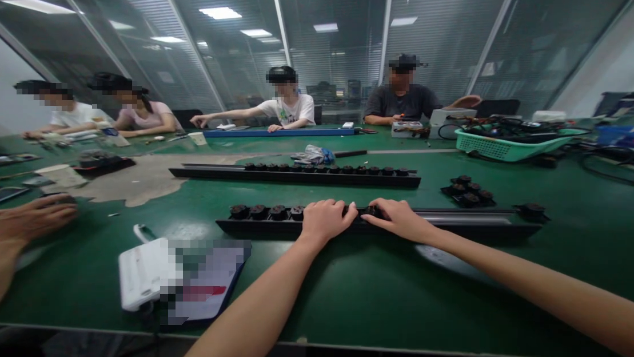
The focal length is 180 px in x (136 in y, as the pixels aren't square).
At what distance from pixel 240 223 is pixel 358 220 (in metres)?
0.247

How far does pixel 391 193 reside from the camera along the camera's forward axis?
0.500 m

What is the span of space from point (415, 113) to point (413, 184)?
1358 millimetres

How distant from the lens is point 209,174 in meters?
0.714

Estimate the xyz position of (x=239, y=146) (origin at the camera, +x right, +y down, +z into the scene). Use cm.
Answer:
(-57.6, -30.7, 146.9)

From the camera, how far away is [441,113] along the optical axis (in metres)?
0.980

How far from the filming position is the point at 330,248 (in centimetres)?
32.3

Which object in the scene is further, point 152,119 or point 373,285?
point 152,119

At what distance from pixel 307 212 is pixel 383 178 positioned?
0.311 m

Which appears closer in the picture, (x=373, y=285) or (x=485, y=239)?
(x=373, y=285)

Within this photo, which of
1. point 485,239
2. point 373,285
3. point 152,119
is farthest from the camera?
point 152,119

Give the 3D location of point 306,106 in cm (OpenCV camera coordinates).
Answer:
(-7.4, -79.6, 161.7)

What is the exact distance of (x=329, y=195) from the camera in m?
0.521

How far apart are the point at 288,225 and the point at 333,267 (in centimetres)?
13.8

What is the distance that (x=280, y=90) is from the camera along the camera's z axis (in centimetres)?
152.9

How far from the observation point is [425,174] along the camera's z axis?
0.588m

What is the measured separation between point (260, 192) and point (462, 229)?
1.774 ft

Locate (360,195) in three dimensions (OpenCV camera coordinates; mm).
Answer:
(129, 66, 505)

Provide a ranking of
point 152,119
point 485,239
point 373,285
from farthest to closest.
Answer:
1. point 152,119
2. point 485,239
3. point 373,285

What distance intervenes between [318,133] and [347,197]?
863 mm

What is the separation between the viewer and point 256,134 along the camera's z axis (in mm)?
1343

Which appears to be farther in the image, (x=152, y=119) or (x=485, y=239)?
(x=152, y=119)

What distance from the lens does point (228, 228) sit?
38.8 centimetres
